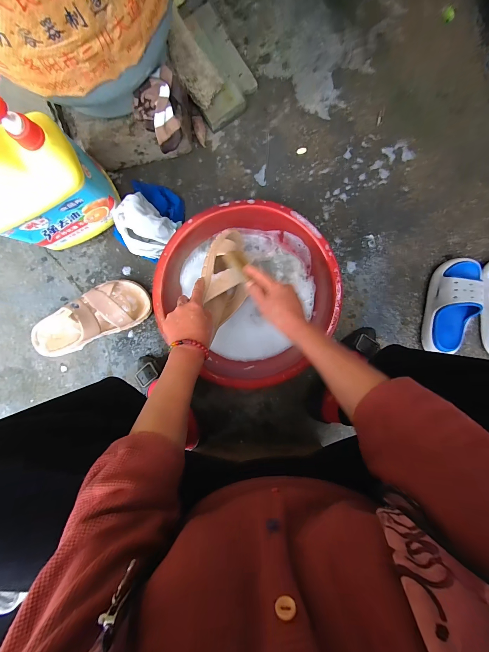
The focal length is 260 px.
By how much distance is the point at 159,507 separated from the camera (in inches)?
10.56

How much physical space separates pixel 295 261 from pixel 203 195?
0.874 ft

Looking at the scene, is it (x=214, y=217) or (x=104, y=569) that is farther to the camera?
(x=214, y=217)

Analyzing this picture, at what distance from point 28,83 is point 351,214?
0.61 m

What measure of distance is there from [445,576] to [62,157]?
0.59 metres

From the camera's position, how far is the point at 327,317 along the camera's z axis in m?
0.53

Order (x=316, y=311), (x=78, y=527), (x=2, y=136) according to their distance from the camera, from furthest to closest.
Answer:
1. (x=316, y=311)
2. (x=2, y=136)
3. (x=78, y=527)

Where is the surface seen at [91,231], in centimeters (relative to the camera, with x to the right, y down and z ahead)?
(-33.4, -20.5, 57.5)

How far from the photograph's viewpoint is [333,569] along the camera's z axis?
172 millimetres

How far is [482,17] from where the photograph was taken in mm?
550

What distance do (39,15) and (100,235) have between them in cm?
38.6

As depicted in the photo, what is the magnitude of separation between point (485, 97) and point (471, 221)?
11.41 inches

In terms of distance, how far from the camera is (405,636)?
0.416ft

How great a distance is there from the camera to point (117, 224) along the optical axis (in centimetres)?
56.1

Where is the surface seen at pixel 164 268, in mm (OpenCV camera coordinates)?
(-160, -115, 530)

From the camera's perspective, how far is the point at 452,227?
58.7cm

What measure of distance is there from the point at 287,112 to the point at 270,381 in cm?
59.6

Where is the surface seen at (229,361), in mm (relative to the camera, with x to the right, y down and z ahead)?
(-33, 81, 597)

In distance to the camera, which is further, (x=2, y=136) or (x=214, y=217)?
(x=214, y=217)

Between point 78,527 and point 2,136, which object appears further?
point 2,136

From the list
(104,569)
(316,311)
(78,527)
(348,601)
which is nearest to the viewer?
(348,601)

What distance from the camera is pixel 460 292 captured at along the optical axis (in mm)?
554

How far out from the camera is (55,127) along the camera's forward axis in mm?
400
